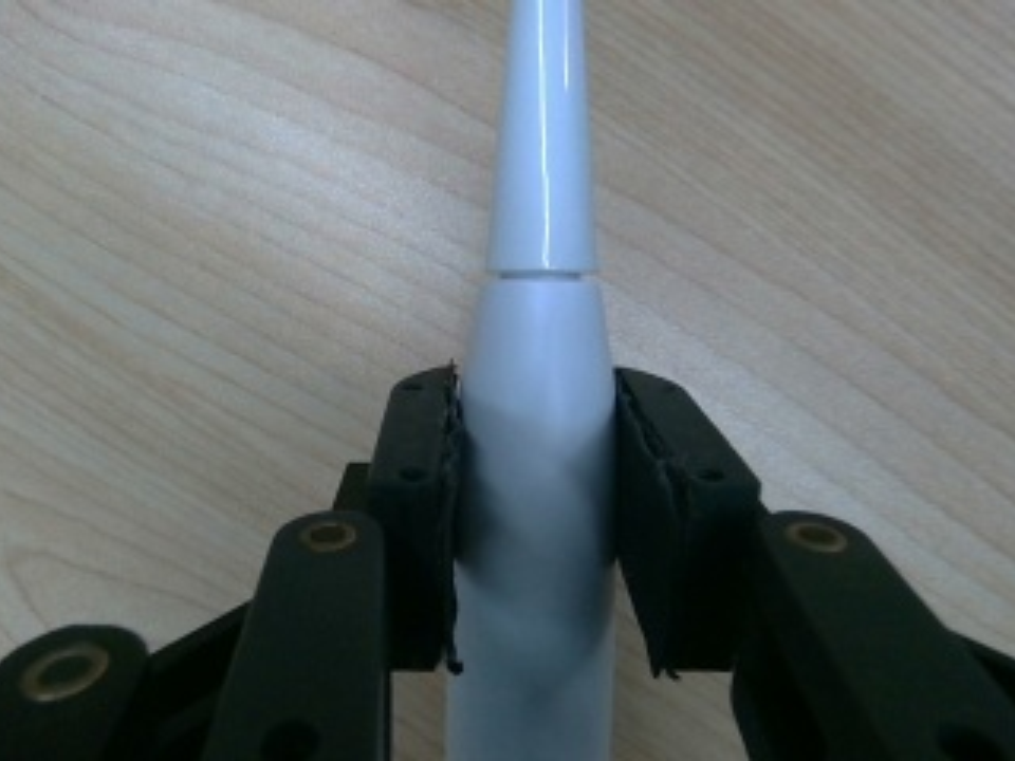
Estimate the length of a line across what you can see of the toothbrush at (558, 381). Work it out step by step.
Real size: about 1.9 cm
Edges: (465, 378), (610, 384)
Size in pixels = sqrt((610 - 465)^2 + (384 - 378)^2) = 145 px
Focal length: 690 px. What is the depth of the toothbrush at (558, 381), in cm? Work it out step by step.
Depth = focal length * real size / size in pixels = 690 * 1.9 / 145 = 9.0 cm
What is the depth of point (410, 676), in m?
0.121
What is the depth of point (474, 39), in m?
0.132
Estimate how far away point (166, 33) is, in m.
0.132
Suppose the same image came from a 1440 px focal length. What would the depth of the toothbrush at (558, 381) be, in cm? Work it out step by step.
Depth = focal length * real size / size in pixels = 1440 * 1.9 / 145 = 18.9 cm
